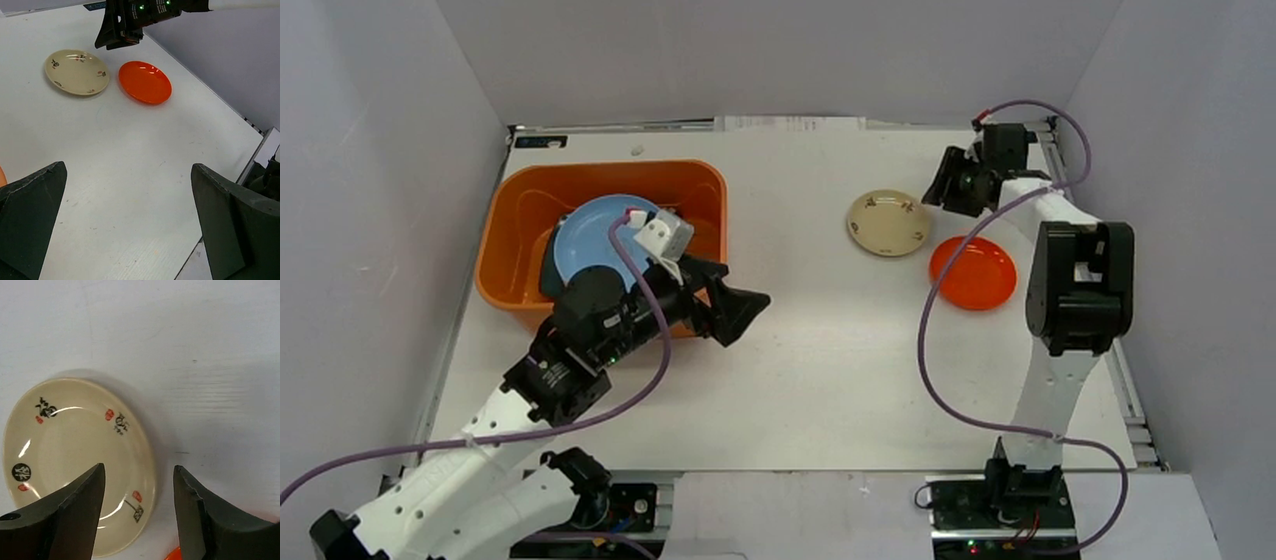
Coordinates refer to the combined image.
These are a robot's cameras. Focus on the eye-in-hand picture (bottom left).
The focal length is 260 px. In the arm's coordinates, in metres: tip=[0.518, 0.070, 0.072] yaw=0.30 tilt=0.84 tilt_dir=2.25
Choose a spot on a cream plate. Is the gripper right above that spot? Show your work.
Cream plate: pixel (64, 457)
Going straight down, the gripper lands at: (165, 455)
Offset right in the picture ≈ -0.093 m
Offset up in the picture ≈ -0.008 m
Picture right, in the arm's axes = (cos(yaw), sin(yaw)) = (cos(0.30), sin(0.30)) = (0.955, 0.296)
Picture up, in the arm's axes = (-sin(yaw), cos(yaw)) = (-0.296, 0.955)
Move = offset right × picture right + offset up × picture up = -0.093 × (0.955, 0.296) + (-0.008) × (-0.296, 0.955) = (-0.086, -0.035) m
Target = tip + move = (0.518, 0.070) + (-0.086, -0.035) = (0.432, 0.035) m
Distance to move = √((-0.086)² + (-0.035)²) = 0.093 m
Lined up (within 0.02 m)? 0.093 ≥ 0.02, so no
